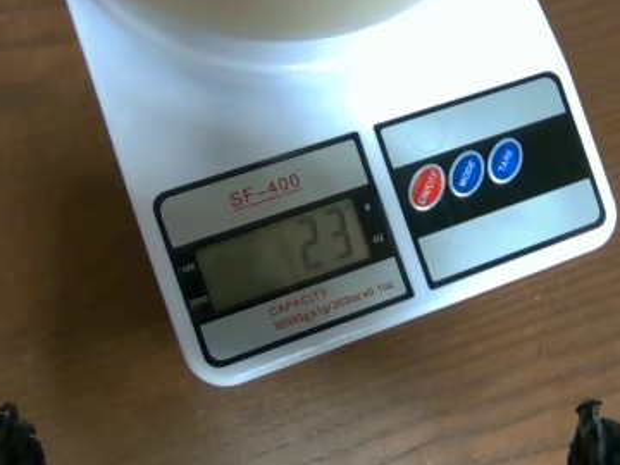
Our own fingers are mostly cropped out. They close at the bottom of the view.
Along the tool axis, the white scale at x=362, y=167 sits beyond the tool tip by four inches.
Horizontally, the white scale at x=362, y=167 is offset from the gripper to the right.
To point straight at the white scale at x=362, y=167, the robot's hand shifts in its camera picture up.
